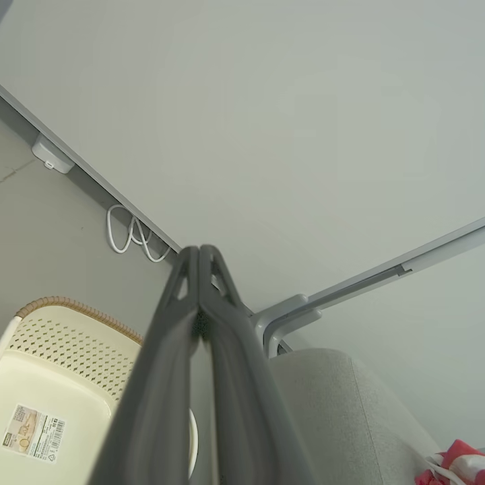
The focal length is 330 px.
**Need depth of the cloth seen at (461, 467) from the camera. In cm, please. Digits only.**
47.0

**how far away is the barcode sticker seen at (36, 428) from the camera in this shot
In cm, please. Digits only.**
45.7

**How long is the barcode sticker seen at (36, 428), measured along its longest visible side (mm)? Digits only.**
79

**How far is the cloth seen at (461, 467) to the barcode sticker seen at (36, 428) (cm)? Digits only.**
62.6

